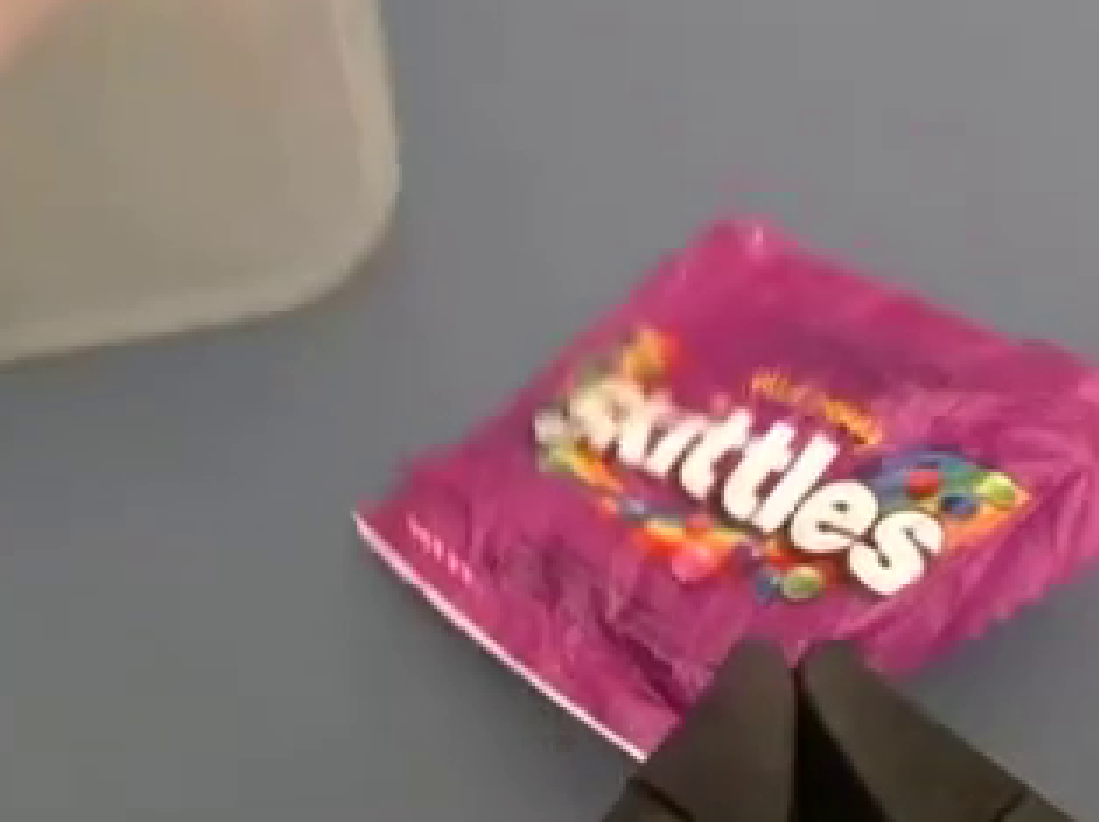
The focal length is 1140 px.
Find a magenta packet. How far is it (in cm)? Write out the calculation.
Location: (799, 466)
Edge pixels: (543, 688), (990, 333)
Size in pixels = sqrt((990 - 543)^2 + (688 - 333)^2) = 571 px
Physical size ≈ 7.0 cm
Depth = focal length * physical size / size in pixels = 1140 * 7.0 / 571 = 14.0 cm
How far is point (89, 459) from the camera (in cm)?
15.8
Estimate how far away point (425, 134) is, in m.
0.183
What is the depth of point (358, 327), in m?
0.168
